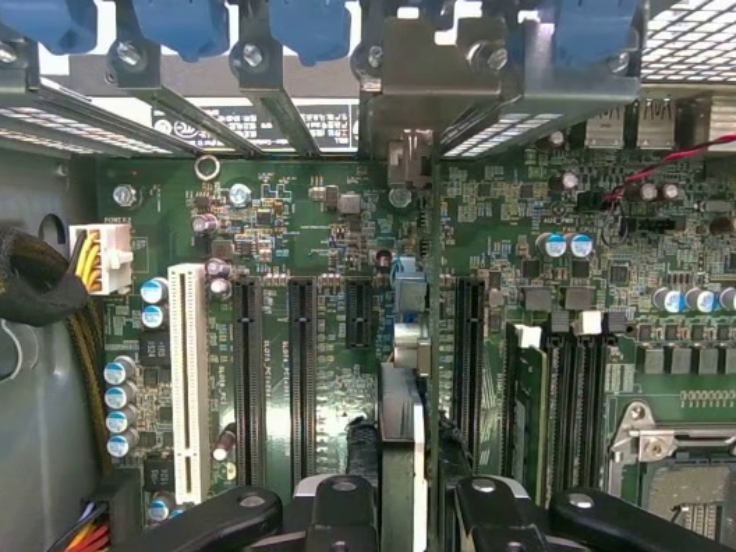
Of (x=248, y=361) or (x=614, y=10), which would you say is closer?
(x=614, y=10)

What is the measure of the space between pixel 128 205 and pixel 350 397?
0.354 feet

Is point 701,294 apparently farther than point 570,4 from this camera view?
Yes

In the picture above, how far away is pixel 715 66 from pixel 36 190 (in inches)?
8.03

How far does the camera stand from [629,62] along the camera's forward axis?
9.1 centimetres

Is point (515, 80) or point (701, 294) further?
point (701, 294)

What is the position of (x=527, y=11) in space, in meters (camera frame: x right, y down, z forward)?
(0.027, -0.044, 0.090)

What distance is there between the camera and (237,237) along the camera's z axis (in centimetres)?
20.1

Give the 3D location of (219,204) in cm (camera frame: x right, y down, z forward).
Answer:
(-5.4, -2.6, 20.0)

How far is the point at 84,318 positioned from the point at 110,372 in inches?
0.86

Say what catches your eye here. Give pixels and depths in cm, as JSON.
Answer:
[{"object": "green motherboard", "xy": [315, 220], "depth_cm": 20.1}, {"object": "gpu", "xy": [399, 464], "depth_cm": 12.8}, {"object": "empty processor socket", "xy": [700, 464], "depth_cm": 21.2}]

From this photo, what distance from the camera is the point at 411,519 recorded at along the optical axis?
12.8 cm

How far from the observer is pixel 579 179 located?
20.0 cm

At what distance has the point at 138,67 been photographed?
3.55 inches

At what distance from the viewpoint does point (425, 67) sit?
91mm

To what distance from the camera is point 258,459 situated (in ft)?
0.684

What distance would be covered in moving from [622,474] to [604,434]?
0.72 inches

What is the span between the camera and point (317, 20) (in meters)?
0.079
